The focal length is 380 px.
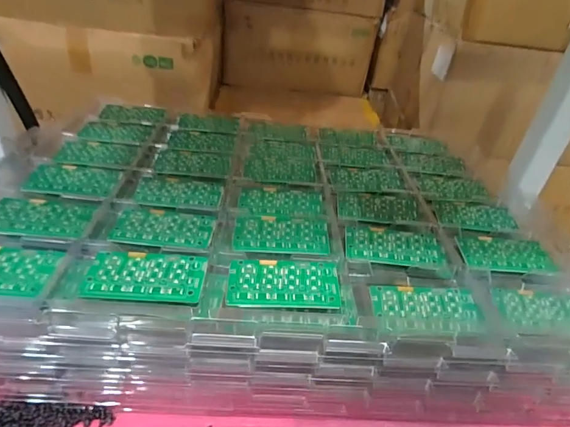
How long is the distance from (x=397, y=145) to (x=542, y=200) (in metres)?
0.800

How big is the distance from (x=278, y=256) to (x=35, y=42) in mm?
785

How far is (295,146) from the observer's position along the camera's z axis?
55.8 centimetres

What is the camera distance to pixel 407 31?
1.315 metres

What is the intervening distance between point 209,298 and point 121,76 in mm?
742

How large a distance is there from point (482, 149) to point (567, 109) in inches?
20.41

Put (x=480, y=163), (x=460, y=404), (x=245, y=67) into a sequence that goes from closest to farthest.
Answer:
(x=460, y=404)
(x=480, y=163)
(x=245, y=67)

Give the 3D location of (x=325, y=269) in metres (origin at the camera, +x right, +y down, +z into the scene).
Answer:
(0.036, 0.051, 0.337)

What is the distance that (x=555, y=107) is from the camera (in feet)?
1.613

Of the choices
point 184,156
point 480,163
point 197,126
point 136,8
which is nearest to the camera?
point 184,156

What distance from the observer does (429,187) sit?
501 mm

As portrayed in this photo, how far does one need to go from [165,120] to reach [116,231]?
0.276m

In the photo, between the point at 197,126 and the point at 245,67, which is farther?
the point at 245,67

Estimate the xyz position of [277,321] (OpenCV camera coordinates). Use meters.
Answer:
(-0.006, 0.089, 0.311)

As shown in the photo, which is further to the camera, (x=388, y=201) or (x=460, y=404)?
(x=388, y=201)

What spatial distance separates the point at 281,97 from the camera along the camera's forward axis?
138.2cm

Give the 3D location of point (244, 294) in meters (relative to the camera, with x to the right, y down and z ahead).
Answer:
(-0.033, 0.067, 0.313)

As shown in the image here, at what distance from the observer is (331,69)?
137.4 centimetres

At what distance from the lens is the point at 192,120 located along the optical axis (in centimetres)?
60.0

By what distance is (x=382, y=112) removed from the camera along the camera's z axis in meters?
1.470

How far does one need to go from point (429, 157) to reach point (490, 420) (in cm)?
36.7

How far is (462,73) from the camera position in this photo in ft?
2.967
